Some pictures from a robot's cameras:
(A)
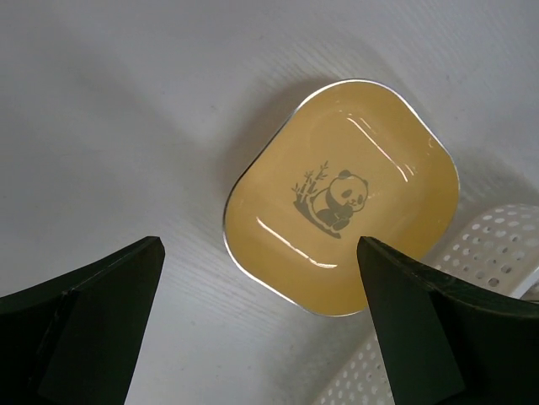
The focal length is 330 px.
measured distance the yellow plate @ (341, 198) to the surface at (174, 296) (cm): 14.4
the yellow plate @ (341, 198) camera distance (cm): 24.3
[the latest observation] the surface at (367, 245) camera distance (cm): 13.9
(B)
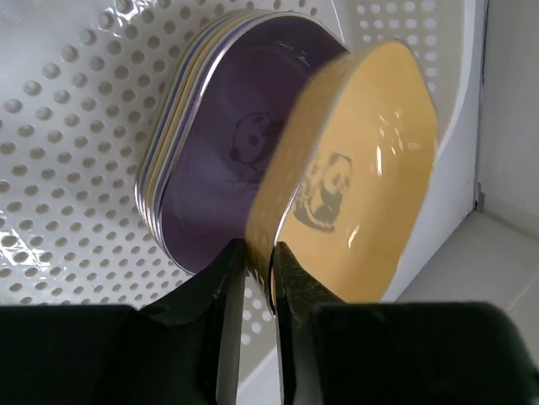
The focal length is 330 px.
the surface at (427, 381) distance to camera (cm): 2.9
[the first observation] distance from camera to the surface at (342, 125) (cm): 21.9
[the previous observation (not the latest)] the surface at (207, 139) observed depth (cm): 21.1
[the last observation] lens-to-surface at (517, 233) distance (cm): 67.2
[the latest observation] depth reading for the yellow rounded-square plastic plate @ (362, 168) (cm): 20.7
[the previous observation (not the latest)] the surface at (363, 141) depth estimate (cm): 22.8
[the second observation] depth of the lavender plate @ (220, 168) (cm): 19.7
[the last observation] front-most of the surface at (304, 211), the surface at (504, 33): surface at (304, 211)
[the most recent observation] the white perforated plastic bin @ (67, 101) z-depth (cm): 16.2
